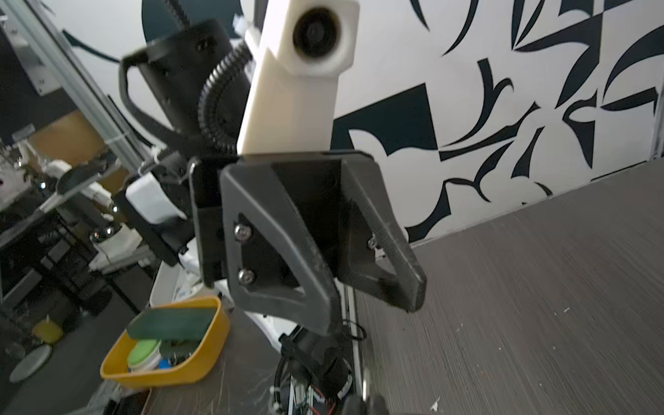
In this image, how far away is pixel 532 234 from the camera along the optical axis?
611mm

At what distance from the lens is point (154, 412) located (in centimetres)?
64.4

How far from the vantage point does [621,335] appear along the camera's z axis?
41.9 centimetres

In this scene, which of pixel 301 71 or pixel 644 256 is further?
pixel 644 256

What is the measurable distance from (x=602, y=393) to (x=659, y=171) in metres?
0.481

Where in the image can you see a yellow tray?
[168, 358]

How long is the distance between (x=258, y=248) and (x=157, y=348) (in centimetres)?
69.8

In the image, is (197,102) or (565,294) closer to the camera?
(197,102)

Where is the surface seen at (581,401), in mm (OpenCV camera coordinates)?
(315, 229, 384)

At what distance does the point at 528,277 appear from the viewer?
1.790ft

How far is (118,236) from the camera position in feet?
3.925

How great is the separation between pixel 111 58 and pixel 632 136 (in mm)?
1017

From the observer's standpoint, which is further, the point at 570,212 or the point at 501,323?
the point at 570,212

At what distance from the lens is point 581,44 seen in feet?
1.919

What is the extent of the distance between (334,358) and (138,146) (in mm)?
511

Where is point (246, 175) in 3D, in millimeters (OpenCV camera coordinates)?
(-35, -12, 147)

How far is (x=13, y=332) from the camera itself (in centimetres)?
257.2

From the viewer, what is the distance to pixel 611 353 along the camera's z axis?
1.341 ft
